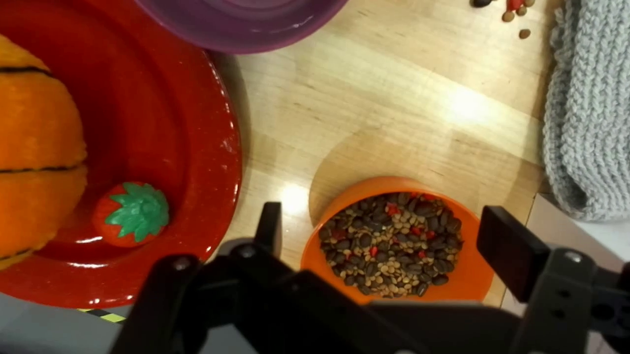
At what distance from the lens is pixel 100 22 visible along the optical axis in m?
0.212

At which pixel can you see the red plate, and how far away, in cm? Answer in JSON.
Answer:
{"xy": [197, 128], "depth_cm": 22.7}

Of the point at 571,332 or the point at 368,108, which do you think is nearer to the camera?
the point at 571,332

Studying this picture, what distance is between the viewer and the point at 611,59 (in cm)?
20.1

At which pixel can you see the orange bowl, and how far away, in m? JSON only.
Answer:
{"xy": [468, 271], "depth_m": 0.243}

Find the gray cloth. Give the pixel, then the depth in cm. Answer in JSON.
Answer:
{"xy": [591, 113], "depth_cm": 21.1}

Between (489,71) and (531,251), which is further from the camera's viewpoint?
(489,71)

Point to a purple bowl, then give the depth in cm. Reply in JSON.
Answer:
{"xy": [251, 37], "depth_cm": 17.9}

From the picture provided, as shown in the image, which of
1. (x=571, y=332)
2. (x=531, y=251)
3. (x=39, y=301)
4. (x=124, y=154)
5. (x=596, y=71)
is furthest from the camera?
(x=39, y=301)

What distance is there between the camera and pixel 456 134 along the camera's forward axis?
0.240 meters

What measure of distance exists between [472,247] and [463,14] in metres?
0.147

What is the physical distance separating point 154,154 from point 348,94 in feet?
0.455

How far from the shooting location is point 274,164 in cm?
25.3

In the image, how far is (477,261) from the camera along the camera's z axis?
0.776 feet

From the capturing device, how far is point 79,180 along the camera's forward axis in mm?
210

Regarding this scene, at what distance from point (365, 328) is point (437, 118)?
0.189 meters

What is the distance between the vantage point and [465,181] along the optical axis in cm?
25.2

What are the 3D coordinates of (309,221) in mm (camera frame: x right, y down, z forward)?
(-5, 33, 270)

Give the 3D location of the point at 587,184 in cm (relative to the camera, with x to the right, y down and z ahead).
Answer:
(16.3, 0.4, 21.6)

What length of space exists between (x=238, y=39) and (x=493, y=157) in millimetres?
181

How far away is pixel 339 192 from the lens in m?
0.260
